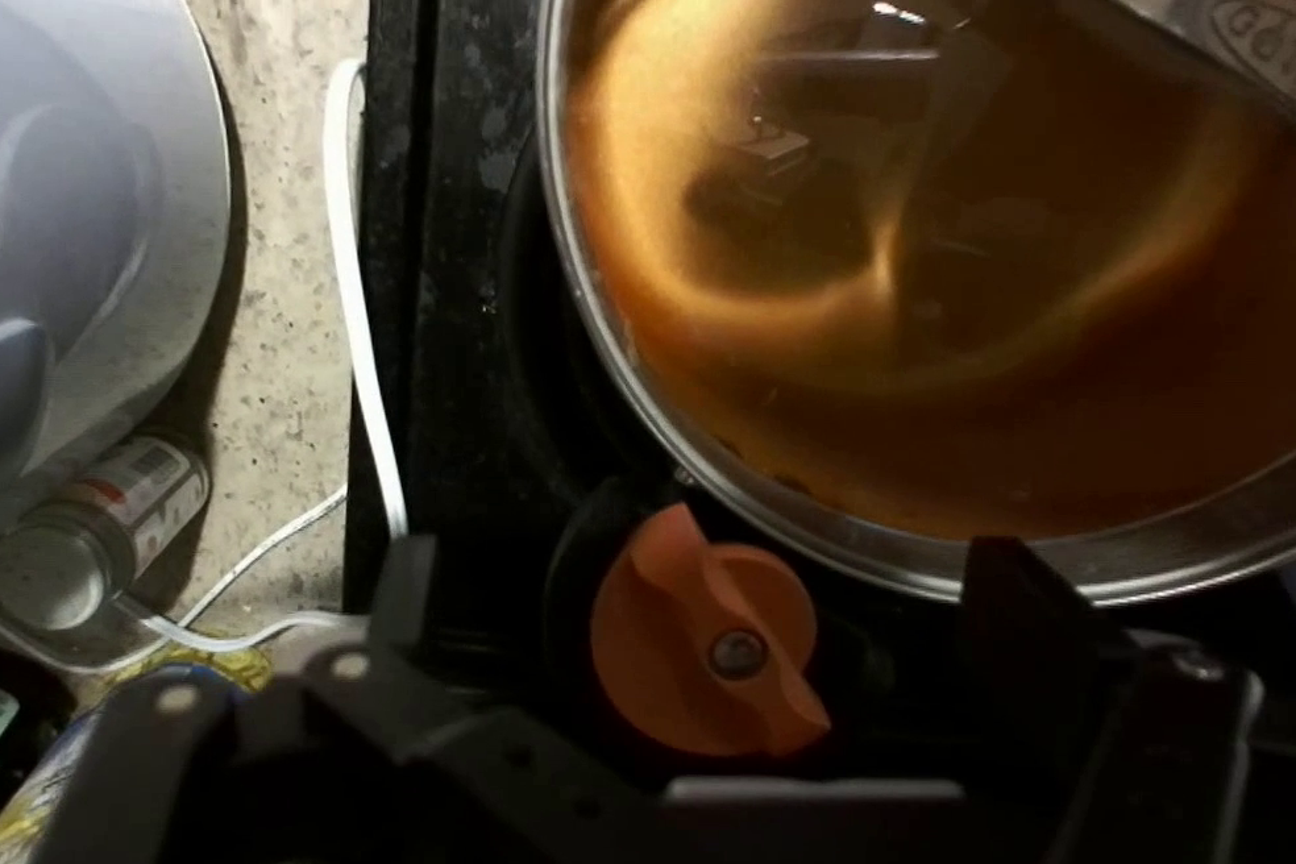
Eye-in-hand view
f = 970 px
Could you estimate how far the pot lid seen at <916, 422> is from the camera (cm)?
33.5 cm
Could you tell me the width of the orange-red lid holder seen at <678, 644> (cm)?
6.0 cm
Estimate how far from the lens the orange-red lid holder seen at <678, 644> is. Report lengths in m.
0.216 m
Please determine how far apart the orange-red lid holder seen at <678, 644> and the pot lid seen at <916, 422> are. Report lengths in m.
0.166 m
